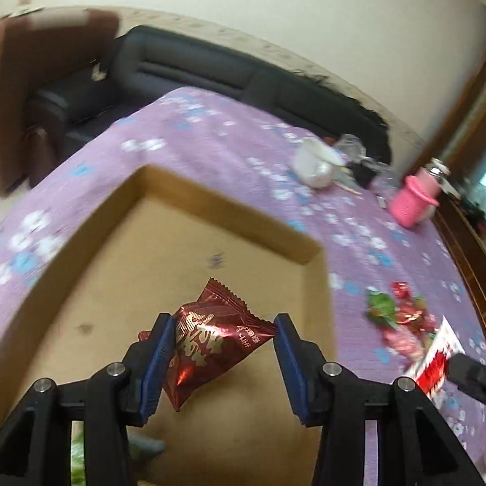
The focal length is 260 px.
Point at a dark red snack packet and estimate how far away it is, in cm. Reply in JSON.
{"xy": [214, 344], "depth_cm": 10.8}
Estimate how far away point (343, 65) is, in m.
1.194
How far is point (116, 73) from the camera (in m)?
1.080
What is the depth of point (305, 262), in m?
0.269
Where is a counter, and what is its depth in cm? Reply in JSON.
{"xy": [227, 135], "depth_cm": 43.2}
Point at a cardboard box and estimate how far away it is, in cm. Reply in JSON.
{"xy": [185, 186], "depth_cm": 25.0}
